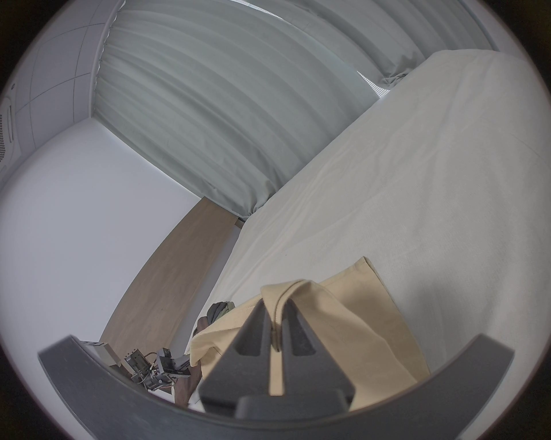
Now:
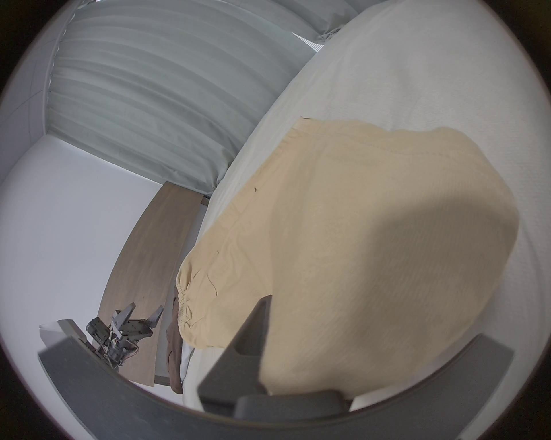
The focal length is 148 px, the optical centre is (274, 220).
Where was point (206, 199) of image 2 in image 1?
[240, 221]
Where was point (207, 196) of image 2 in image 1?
[242, 219]
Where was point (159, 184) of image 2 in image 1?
[197, 197]
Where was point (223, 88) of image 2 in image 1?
[277, 120]
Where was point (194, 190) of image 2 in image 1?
[230, 211]
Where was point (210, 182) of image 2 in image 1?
[247, 207]
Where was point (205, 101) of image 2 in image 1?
[257, 129]
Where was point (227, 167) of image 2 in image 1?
[267, 198]
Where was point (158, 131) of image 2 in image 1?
[205, 148]
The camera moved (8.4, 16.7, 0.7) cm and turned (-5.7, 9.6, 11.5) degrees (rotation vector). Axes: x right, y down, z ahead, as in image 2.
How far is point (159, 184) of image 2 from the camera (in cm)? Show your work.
In image 1: (197, 197)
Lens distortion: too large to triangulate
Depth by eye ≈ 115.8 cm
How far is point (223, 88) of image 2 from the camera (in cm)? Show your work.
In image 1: (277, 120)
Lens distortion: too large to triangulate
Depth by eye ≈ 72.2 cm
